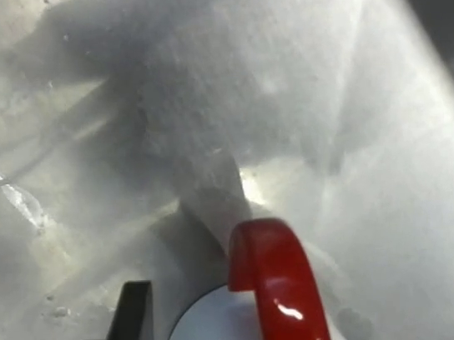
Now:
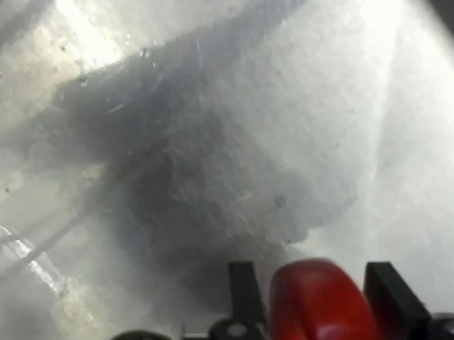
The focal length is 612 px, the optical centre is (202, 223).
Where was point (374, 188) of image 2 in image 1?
[331, 151]
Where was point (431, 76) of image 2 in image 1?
[392, 50]
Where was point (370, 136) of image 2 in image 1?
[332, 103]
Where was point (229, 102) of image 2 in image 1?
[202, 62]
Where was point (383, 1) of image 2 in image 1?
out of view
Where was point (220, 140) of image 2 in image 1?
[192, 98]
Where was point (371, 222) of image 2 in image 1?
[327, 183]
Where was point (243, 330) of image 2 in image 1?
on the gripper
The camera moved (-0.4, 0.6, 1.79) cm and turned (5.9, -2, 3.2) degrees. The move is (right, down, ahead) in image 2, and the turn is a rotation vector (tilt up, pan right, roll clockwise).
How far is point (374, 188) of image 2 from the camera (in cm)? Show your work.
In image 1: (331, 151)
Lens distortion: small
Corrected for the turn = (331, 151) rotated by (-5.9, 2, -3.2) degrees = (350, 206)
Disparity in x = 350 − 374 = -24 px
Pixels from centre = 350 − 202 = 148 px
Depth = (focal length × move right − pixels from centre × move ahead) ÷ disparity = (612 × (-0.4) − 148 × 1.79) ÷ (-24) = (-244.8 − 264.92) ÷ (-24) = -509.72 ÷ (-24) = 21.2 cm
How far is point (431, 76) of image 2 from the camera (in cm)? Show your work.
In image 1: (392, 50)
Lens distortion: small
Corrected for the turn = (392, 50) rotated by (-5.9, 2, -3.2) degrees = (403, 104)
Disparity in x = 403 − 431 = -28 px
Pixels from centre = 403 − 202 = 201 px
Depth = (focal length × move right − pixels from centre × move ahead) ÷ disparity = (612 × (-0.4) − 201 × 1.79) ÷ (-28) = (-244.8 − 359.79) ÷ (-28) = -604.59 ÷ (-28) = 21.6 cm
